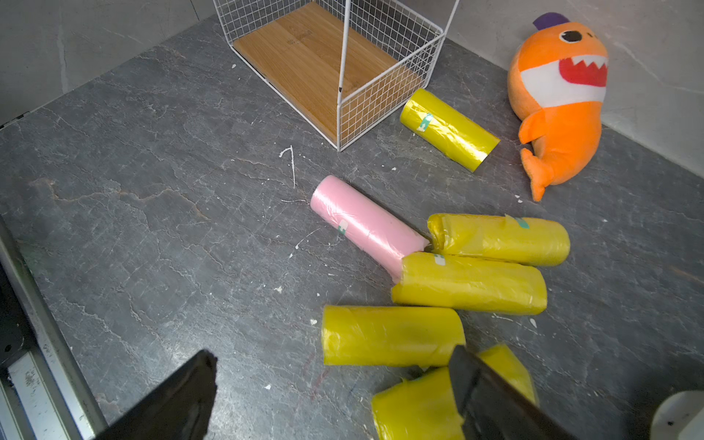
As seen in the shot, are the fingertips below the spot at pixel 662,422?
no
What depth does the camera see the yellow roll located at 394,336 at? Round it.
around 23 centimeters
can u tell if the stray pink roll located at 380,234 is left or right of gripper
right
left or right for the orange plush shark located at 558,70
right
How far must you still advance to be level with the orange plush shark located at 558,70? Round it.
around 30 centimeters
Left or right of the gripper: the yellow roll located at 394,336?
right
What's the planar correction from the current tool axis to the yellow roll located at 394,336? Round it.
5 centimeters right, 10 centimeters down
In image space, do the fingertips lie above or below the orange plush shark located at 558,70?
below
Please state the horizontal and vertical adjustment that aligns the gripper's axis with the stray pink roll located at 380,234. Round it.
4 centimeters right, 4 centimeters down
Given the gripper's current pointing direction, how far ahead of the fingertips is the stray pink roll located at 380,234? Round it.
around 17 centimeters
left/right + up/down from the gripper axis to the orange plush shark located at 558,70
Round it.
27 centimeters right, 11 centimeters up
